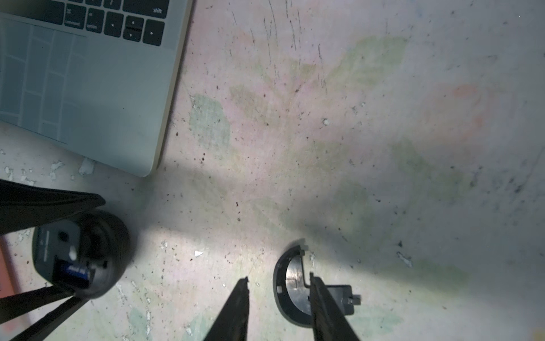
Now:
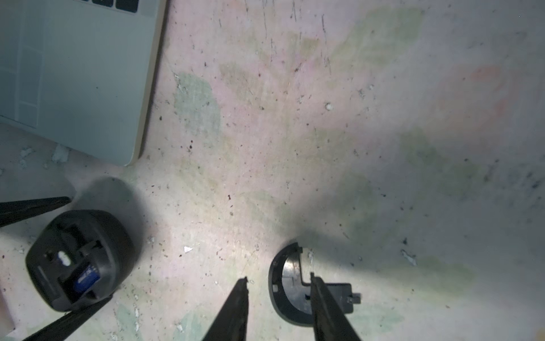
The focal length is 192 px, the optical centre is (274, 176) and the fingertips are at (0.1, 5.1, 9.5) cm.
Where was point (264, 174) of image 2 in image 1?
[269, 182]
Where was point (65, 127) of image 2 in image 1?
[92, 143]
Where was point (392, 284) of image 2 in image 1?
[391, 286]
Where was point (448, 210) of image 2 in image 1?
[438, 214]
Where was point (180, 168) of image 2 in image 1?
[193, 178]
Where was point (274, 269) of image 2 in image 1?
[278, 271]
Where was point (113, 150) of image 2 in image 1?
[134, 162]
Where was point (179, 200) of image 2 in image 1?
[191, 208]
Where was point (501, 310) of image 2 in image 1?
[496, 311]
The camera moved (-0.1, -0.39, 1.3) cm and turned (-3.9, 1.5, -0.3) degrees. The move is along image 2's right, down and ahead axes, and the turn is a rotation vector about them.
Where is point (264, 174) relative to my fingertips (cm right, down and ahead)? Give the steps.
Match in image 1: (269, 182)
Lens distortion: small
With the camera's turn undone = (269, 182) rotated by (3.9, -1.5, 0.3) degrees = (264, 169)
Parallax in y = 169 − 174 = -5 px, too small to triangulate
Depth by eye ≈ 12.9 cm
Right of the camera = (x − centre x) × depth / focal length = (264 − 274) × 12.9 / 192 = -0.7 cm
Down from the camera = (y − centre y) × depth / focal length = (174 − 176) × 12.9 / 192 = -0.1 cm
Offset = (right, down, depth) − fingertips = (-0.7, -0.1, 12.9) − (0.1, 5.1, 9.5) = (-0.8, -5.2, 3.4) cm
Would the fingertips close on that exact spot? no
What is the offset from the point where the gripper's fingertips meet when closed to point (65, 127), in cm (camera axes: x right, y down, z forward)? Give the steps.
Match in image 1: (92, 143)
Lens distortion: small
With the camera's turn undone = (92, 143) rotated by (3.9, -1.5, 0.3) degrees = (80, 127)
Parallax in x = 80 − 65 = 15 px
Pixels from centre = 80 − 274 = -194 px
Depth = (focal length × move right − pixels from centre × move ahead) / parallax = (192 × (-0.1) − (-194) × 1.3) / 15 = (-19.2 − (-252.2)) / 15 = 233 / 15 = 15.5 cm
Right of the camera ≈ -17.0 cm
Down from the camera ≈ -3.7 cm
Offset = (right, down, depth) − fingertips = (-17.0, -3.7, 15.5) − (0.1, 5.1, 9.5) = (-17.1, -8.8, 6.0) cm
Would the fingertips close on that exact spot? no
